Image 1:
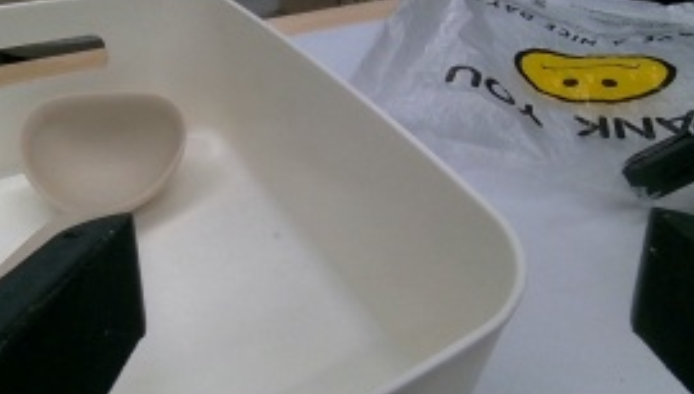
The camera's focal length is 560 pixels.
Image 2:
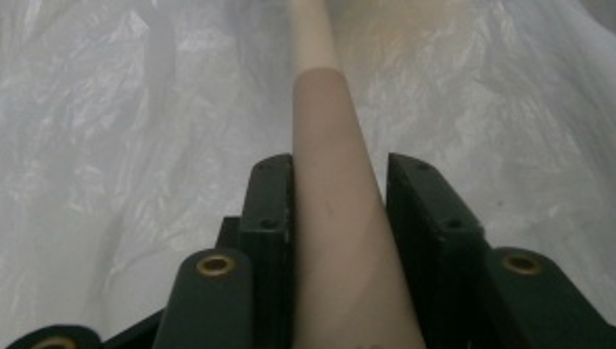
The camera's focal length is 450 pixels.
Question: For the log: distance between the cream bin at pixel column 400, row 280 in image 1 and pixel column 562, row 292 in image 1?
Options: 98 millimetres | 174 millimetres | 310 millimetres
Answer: 98 millimetres

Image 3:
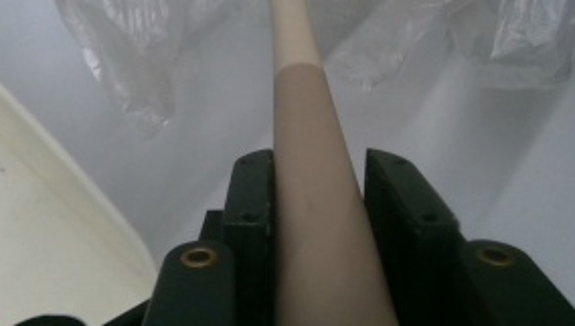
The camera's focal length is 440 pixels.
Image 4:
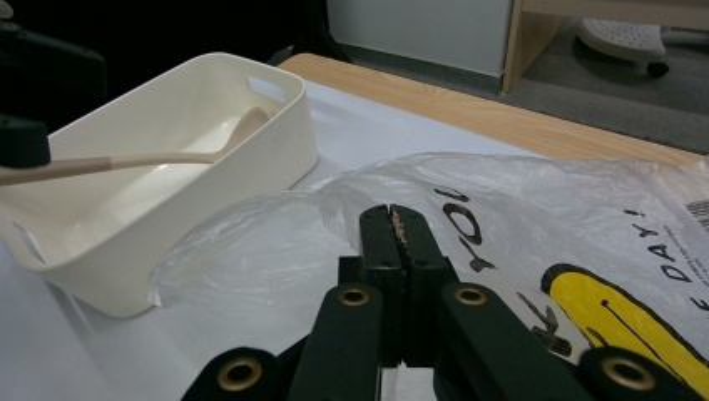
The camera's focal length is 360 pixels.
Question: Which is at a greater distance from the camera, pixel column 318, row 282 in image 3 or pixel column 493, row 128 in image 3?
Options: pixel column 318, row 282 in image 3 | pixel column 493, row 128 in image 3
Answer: pixel column 493, row 128 in image 3

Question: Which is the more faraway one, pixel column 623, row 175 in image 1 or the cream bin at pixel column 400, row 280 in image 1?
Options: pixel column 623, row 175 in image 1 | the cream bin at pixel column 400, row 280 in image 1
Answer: pixel column 623, row 175 in image 1

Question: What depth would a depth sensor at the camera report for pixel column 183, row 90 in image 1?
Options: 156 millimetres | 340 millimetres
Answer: 340 millimetres

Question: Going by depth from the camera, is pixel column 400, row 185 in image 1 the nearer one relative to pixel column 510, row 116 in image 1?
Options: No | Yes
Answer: Yes

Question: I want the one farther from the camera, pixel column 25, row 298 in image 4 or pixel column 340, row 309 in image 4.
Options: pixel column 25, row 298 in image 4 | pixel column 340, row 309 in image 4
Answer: pixel column 25, row 298 in image 4

